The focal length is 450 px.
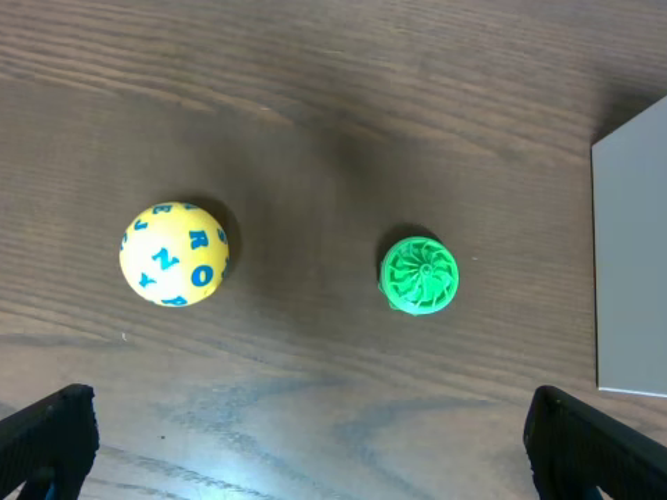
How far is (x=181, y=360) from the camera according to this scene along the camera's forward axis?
0.977 feet

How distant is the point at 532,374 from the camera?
0.322 metres

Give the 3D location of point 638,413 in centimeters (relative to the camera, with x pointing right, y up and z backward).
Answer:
(21.1, -11.3, -32.5)

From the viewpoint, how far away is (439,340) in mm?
320

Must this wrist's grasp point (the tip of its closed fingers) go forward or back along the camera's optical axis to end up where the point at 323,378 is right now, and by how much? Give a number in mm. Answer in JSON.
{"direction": "forward", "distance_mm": 211}

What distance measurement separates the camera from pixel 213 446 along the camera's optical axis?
28.9 cm

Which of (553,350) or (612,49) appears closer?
(553,350)

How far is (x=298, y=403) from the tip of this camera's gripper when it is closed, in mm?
218

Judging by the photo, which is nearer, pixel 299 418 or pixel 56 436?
pixel 56 436

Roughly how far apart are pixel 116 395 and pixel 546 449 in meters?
0.278

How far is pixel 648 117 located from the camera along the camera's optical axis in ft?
1.012

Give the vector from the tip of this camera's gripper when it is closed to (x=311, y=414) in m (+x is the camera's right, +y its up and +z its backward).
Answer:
(-0.008, -0.076, -0.205)

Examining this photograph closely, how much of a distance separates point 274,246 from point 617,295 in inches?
9.40

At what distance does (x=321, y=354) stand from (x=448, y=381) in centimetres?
8.9

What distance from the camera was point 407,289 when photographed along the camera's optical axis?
296mm

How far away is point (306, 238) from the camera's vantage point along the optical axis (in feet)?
1.070

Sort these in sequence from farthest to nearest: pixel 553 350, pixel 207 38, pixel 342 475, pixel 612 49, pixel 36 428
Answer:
pixel 612 49
pixel 207 38
pixel 553 350
pixel 342 475
pixel 36 428

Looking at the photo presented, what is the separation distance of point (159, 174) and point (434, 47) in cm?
24.2

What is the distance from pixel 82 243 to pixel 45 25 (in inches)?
7.30

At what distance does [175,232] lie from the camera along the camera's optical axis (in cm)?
25.4

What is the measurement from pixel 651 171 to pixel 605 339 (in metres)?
0.116

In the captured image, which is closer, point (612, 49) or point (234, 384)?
point (234, 384)

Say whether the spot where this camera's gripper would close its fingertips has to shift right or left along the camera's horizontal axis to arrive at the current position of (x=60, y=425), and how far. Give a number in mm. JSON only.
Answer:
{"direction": "left", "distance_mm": 43}

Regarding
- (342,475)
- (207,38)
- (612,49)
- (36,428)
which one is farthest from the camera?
(612,49)

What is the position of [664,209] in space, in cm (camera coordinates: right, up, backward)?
(20.3, 2.5, -28.9)

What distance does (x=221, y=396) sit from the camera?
29.6 centimetres

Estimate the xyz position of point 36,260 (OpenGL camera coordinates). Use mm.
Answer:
(-208, -7, -302)
